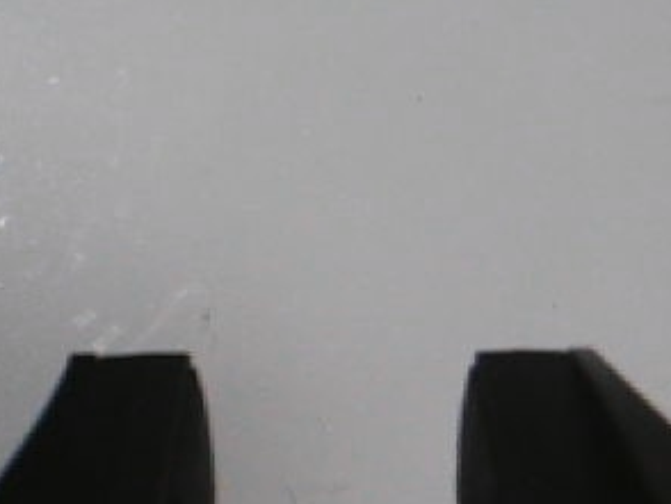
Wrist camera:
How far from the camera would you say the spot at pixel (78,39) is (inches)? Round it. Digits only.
14

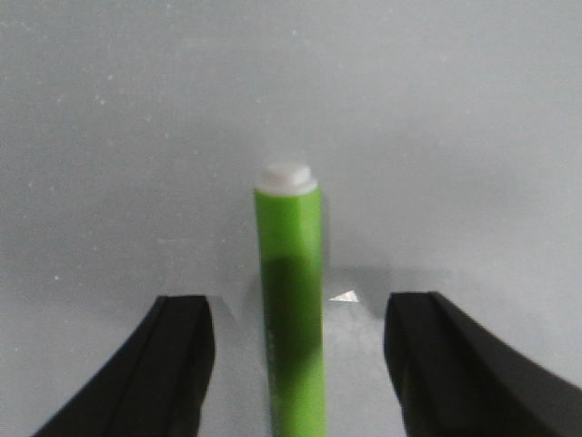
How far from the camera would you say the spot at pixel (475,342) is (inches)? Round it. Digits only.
3

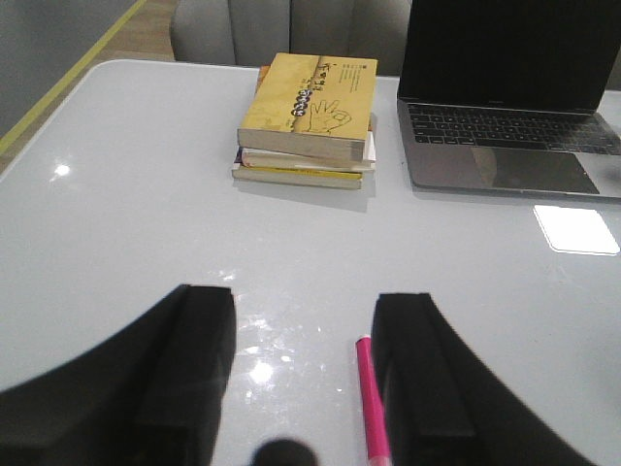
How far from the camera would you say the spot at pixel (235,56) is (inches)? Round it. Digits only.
40

